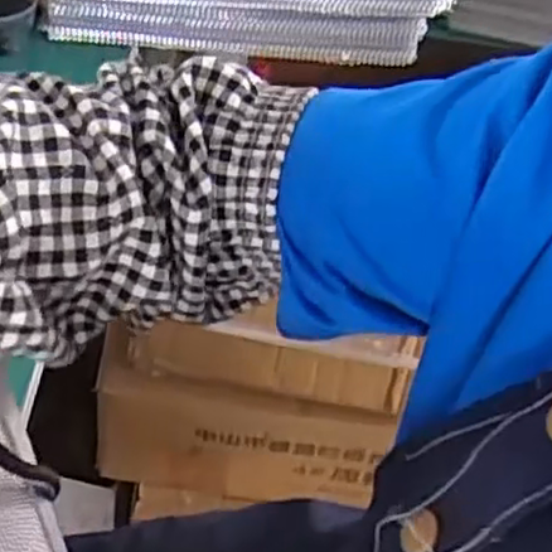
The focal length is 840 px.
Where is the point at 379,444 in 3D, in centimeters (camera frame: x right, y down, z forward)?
(10.4, 17.0, 90.5)

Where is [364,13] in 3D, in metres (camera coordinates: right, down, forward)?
(0.077, -0.230, 0.724)

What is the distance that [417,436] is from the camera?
0.345 m

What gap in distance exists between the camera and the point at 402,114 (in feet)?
0.991

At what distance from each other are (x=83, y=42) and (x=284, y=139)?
47.5cm

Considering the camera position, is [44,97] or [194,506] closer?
[44,97]

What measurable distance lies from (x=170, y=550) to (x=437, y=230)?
0.379 meters

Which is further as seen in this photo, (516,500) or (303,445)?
(303,445)

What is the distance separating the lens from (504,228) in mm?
273

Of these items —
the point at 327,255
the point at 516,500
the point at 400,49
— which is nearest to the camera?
the point at 516,500

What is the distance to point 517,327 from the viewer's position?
0.280 m

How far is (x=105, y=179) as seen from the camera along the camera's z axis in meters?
0.300

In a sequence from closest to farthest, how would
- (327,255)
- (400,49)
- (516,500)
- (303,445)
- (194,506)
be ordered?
(516,500) < (327,255) < (400,49) < (303,445) < (194,506)

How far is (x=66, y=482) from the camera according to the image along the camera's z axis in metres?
1.052

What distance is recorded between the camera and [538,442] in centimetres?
26.0

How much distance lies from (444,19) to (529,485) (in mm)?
587

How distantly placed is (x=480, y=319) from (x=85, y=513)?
859mm

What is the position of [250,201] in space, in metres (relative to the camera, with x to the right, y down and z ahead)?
(-0.010, -0.029, 0.320)

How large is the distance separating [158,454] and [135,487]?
0.085 m

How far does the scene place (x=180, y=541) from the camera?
59.6cm

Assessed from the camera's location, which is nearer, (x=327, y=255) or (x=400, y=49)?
(x=327, y=255)

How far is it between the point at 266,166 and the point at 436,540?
0.457 feet

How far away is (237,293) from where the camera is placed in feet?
1.193
